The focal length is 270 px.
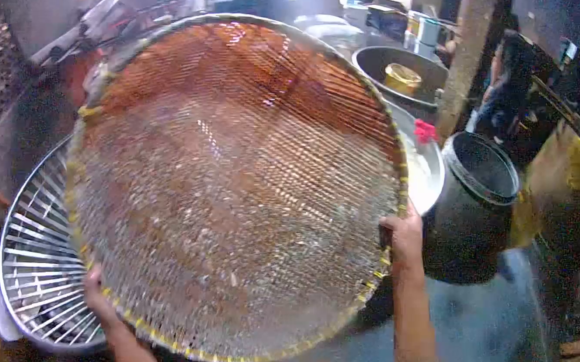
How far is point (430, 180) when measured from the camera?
102.3 cm

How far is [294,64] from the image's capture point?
44.9cm

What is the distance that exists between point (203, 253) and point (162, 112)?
0.255 m

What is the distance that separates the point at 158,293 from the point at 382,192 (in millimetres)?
413

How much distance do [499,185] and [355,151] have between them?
0.987 metres

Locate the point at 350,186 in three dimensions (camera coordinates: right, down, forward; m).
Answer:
(0.108, 0.008, 0.471)

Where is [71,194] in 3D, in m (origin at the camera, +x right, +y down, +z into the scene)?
(-0.317, 0.012, 0.295)

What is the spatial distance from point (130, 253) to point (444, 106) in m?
1.374

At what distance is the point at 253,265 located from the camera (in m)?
0.437

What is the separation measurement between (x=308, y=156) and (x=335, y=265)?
0.200 meters

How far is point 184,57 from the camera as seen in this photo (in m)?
0.406

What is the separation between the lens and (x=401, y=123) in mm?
1162

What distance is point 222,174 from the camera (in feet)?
1.523

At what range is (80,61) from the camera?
4.326 ft

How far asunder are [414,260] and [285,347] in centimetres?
23.9

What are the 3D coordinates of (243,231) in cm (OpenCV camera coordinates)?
(-8.0, 8.8, 45.3)

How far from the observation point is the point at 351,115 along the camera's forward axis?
0.471 meters

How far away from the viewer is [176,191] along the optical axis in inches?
16.76
